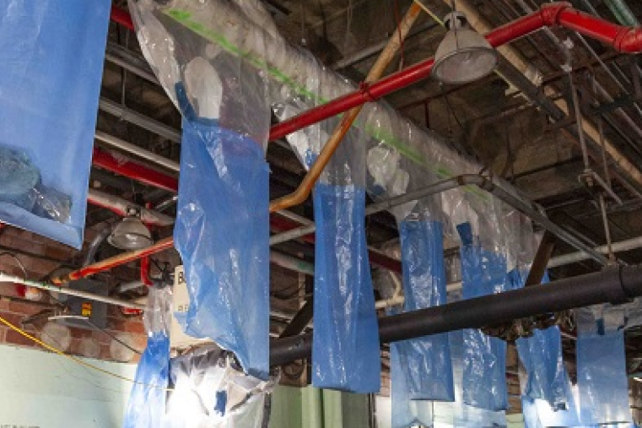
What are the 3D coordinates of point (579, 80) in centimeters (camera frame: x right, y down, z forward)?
(122, -63, 341)

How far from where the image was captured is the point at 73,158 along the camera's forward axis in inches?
56.3

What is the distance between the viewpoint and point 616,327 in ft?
20.8

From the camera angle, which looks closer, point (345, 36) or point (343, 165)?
point (343, 165)

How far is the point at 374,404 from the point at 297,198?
5133 mm

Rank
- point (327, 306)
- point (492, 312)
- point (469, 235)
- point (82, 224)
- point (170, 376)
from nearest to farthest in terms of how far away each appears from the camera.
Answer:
point (82, 224), point (327, 306), point (492, 312), point (469, 235), point (170, 376)

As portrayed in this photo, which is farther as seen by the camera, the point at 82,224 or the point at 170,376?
the point at 170,376

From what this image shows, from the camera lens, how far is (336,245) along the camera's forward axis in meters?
2.99

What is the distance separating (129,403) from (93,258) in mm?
1022

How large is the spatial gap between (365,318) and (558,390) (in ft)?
7.67

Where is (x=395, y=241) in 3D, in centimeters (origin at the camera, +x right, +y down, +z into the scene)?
(59, 21, 567)

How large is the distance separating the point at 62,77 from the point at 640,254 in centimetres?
665

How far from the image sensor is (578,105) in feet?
9.70

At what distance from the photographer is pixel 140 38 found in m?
2.35

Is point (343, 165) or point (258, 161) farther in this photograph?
point (343, 165)

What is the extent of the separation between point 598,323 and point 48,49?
591 centimetres

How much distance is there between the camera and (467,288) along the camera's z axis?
12.9 ft

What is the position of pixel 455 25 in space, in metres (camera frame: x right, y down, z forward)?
(0.42, -0.59, 2.25)

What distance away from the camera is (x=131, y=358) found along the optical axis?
215 inches

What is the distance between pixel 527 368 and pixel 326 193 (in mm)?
2372

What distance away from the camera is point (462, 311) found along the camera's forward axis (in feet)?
11.0

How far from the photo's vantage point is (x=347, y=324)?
289 centimetres

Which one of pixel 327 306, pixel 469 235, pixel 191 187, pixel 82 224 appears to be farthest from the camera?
pixel 469 235
